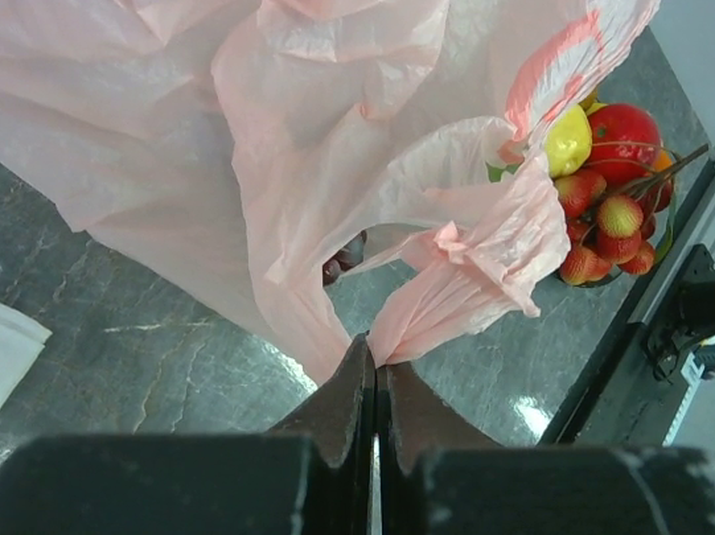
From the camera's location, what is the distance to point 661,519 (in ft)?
0.096

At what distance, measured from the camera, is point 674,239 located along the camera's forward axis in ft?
2.210

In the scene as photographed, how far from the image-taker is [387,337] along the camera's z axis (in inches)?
4.97

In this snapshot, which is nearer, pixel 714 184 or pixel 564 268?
pixel 564 268

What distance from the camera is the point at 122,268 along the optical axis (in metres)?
0.337

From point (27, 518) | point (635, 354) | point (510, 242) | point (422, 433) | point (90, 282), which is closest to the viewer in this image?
point (27, 518)

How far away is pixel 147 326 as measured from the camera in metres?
0.339

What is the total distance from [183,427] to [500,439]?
0.278 meters

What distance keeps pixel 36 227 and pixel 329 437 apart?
310 millimetres

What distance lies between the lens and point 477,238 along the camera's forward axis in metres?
0.128

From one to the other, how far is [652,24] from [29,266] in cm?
79.6

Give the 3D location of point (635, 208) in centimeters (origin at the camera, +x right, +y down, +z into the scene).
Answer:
(23.6, -5.1, 42.8)

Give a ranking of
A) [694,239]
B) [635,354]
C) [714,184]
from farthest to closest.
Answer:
[714,184]
[694,239]
[635,354]

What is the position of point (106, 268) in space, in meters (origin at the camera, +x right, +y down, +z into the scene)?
(-0.158, 0.001, 0.333)

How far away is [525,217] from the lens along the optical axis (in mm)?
136

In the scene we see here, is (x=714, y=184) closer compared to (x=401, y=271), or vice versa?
(x=401, y=271)

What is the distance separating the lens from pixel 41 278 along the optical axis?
316mm

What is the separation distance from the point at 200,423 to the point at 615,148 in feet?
1.375

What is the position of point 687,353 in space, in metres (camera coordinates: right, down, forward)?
(0.411, 0.107, 0.617)

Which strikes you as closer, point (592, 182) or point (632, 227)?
point (632, 227)

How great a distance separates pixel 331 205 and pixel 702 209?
0.709 m

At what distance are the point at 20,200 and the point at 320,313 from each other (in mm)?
244

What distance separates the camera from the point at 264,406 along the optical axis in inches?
14.44
